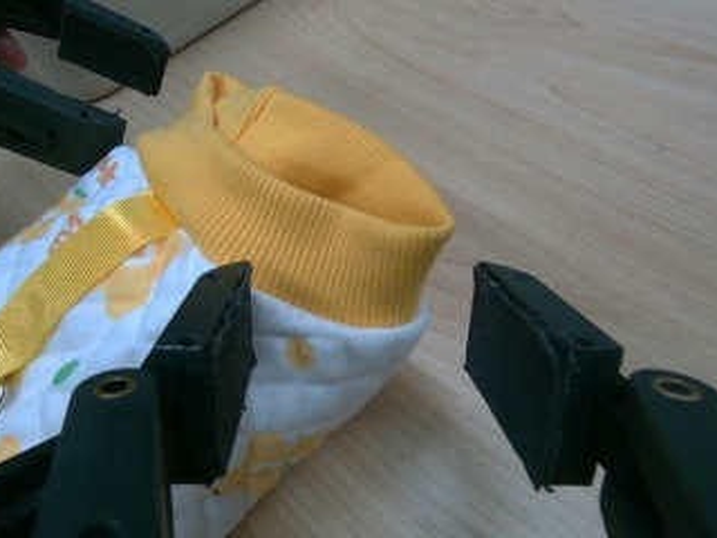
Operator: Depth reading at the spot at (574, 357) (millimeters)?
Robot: 67 millimetres.
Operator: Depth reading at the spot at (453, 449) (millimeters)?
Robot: 147 millimetres.
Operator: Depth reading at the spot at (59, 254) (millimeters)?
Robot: 113 millimetres.
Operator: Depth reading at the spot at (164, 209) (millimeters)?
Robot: 118 millimetres.
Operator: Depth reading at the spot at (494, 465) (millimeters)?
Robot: 143 millimetres.
